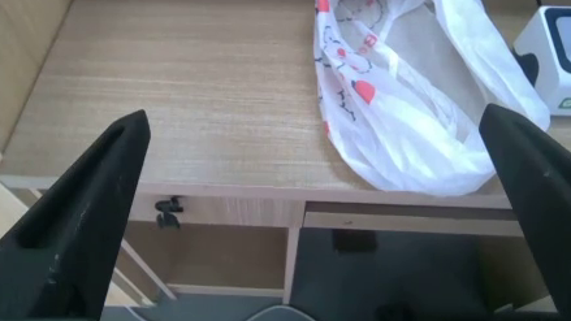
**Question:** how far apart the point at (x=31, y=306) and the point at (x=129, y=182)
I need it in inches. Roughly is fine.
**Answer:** ~2in

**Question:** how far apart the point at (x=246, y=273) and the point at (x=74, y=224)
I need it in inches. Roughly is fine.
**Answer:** ~35in

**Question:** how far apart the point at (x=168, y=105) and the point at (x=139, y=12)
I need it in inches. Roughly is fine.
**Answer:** ~6in

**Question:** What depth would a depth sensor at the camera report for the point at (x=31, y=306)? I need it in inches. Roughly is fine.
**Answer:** It's about 3in away.

